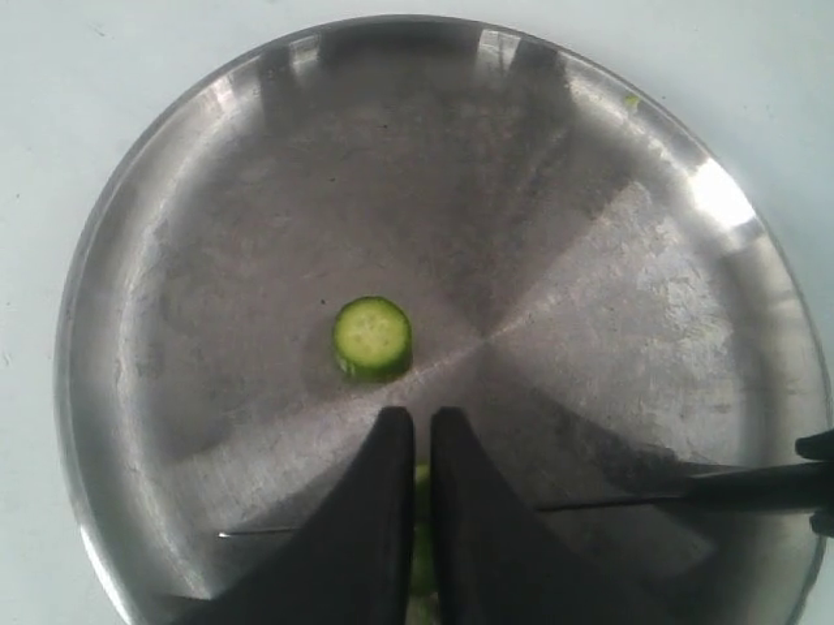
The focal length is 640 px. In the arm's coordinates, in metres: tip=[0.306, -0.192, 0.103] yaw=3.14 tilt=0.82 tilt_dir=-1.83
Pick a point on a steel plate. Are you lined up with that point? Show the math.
Steel plate: pixel (588, 261)
Going straight down, the gripper lands at: (347, 500)
Error right in the image ≈ 0.092 m
Error up in the image ≈ 0.092 m
Image right, in the arm's axes = (cos(yaw), sin(yaw)) = (cos(3.14), sin(3.14)) = (-1.000, 0.002)
Image up, in the arm's axes = (-sin(yaw), cos(yaw)) = (-0.002, -1.000)
Move = error right * image right + error up * image up = 0.092 * (-1.000, 0.002) + 0.092 * (-0.002, -1.000) = (-0.092, -0.092) m
Goal = tip + move = (0.306, -0.192) + (-0.092, -0.092) = (0.214, -0.284) m
Length of the move = sqrt((-0.092)^2 + (-0.092)^2) = 0.130 m
Lined up (within 0.02 m)? 0.130 >= 0.02, so no
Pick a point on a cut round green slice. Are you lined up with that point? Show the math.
Cut round green slice: pixel (373, 339)
Going straight down, the gripper lands at: (347, 500)
Error right in the image ≈ 0.005 m
Error up in the image ≈ 0.048 m
Image right, in the arm's axes = (cos(yaw), sin(yaw)) = (cos(3.14), sin(3.14)) = (-1.000, 0.002)
Image up, in the arm's axes = (-sin(yaw), cos(yaw)) = (-0.002, -1.000)
Move = error right * image right + error up * image up = 0.005 * (-1.000, 0.002) + 0.048 * (-0.002, -1.000) = (-0.005, -0.048) m
Goal = tip + move = (0.306, -0.192) + (-0.005, -0.048) = (0.301, -0.240) m
Length of the move = sqrt((-0.005)^2 + (-0.048)^2) = 0.048 m
Lined up (within 0.02 m)? 0.048 >= 0.02, so no
